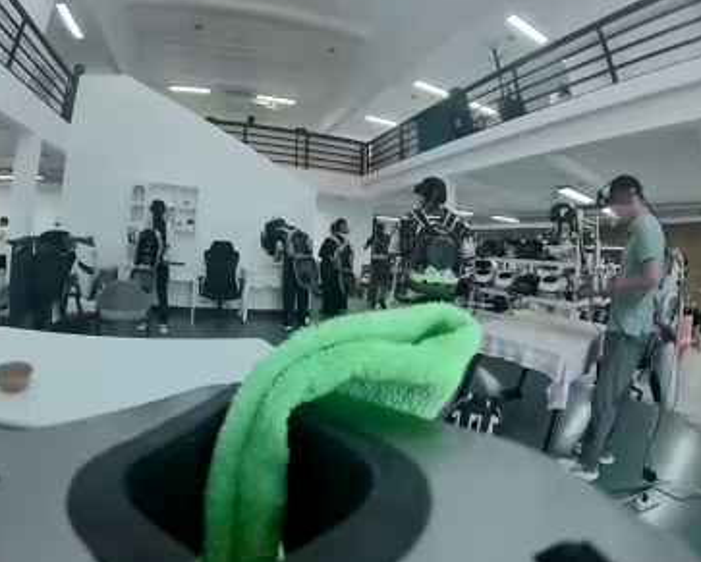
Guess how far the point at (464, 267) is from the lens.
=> 73.4 in from the camera.
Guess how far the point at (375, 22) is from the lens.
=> 153.9 in from the camera.
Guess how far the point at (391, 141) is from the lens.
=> 203.4 in from the camera.
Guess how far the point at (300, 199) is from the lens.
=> 164.1 in from the camera.
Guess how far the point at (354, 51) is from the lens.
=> 182.6 in from the camera.
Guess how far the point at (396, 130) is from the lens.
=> 195.2 in from the camera.
